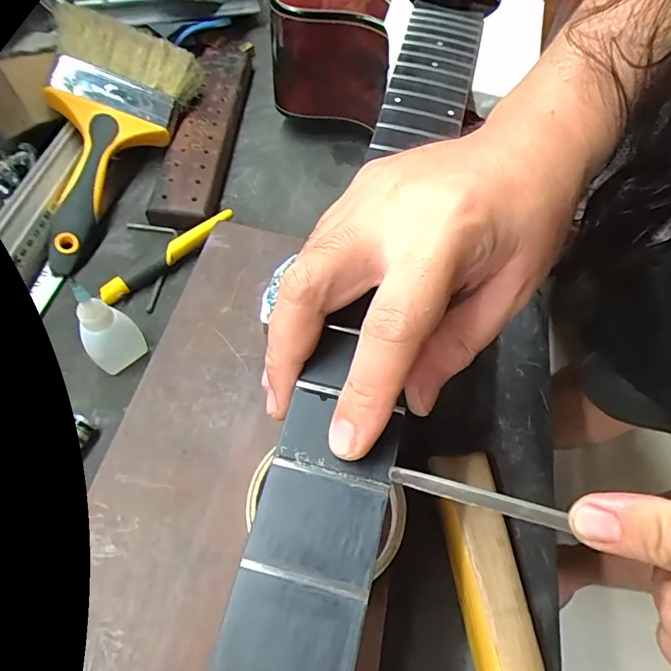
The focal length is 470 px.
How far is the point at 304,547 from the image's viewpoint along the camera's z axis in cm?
15.9

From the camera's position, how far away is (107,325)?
0.957 ft

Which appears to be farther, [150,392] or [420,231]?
[150,392]

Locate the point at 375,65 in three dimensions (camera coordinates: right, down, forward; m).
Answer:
(0.034, -0.231, 0.394)

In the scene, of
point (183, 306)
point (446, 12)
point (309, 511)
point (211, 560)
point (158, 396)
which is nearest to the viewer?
point (309, 511)

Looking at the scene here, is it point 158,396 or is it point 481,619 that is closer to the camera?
point 481,619

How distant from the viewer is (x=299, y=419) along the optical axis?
0.182 metres

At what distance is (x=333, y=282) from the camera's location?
180 mm

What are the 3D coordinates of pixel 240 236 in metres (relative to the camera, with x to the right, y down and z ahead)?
(-0.074, -0.077, 0.366)

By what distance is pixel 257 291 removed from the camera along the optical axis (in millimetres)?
343

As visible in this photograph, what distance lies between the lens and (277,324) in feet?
0.606

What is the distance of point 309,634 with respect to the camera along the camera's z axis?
0.147 meters

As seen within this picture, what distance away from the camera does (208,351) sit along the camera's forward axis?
316mm

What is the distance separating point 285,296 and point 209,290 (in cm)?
17.7

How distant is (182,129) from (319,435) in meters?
0.367

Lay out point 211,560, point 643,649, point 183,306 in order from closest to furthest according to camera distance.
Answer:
point 211,560, point 183,306, point 643,649

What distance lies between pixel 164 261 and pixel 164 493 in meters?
0.183

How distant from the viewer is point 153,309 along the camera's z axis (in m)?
0.362

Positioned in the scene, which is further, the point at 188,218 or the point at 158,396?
the point at 188,218

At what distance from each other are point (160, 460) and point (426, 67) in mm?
311

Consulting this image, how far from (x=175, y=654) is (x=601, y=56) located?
345mm

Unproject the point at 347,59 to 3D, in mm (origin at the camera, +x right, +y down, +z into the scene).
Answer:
(10, -232, 388)

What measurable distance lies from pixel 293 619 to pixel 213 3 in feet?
1.967
